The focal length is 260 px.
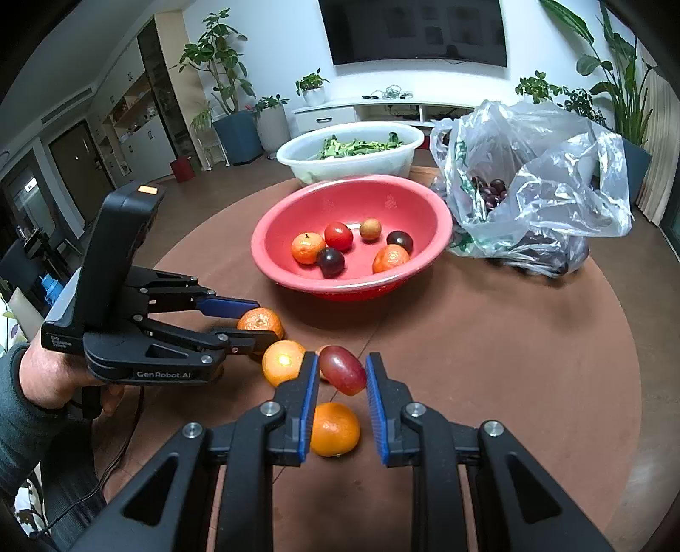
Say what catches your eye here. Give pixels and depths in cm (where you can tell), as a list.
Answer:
- reddish oval fruit (342,370): 11.2 cm
- crumpled clear plastic bag (540,178)

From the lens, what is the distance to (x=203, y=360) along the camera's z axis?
0.445 feet

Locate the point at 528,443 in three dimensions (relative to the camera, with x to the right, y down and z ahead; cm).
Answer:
(13.5, 10.7, 12.8)

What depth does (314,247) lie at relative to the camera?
0.888 ft

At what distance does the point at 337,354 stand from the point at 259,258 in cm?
13.8

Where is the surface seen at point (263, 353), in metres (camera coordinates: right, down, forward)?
(-0.064, 0.048, 0.206)

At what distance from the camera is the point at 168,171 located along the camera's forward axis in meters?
2.673

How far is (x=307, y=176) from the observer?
1.109 feet

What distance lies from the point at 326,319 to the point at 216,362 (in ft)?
0.372

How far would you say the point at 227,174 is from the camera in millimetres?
2159

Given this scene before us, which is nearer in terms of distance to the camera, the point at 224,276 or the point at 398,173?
the point at 224,276

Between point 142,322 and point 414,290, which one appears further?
point 414,290

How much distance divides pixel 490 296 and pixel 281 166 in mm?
2115

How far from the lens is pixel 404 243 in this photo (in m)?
0.258

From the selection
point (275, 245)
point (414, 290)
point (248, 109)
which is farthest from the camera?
point (248, 109)

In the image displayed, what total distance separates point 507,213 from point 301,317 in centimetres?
21.8

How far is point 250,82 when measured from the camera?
1.675 m

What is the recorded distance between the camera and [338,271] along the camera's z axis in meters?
0.264
